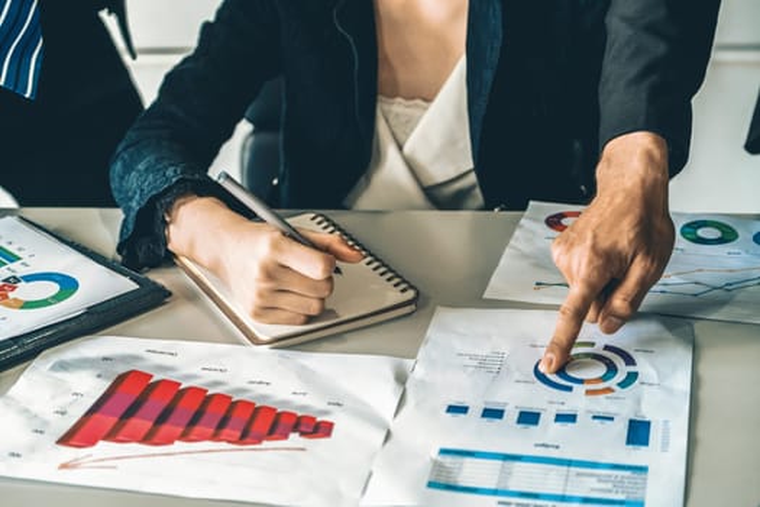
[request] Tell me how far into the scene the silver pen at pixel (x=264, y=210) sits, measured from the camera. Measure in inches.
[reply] 43.2 inches
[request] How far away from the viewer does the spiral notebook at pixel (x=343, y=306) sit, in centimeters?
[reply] 108.3 centimeters
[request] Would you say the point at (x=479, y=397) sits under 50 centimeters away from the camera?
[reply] no
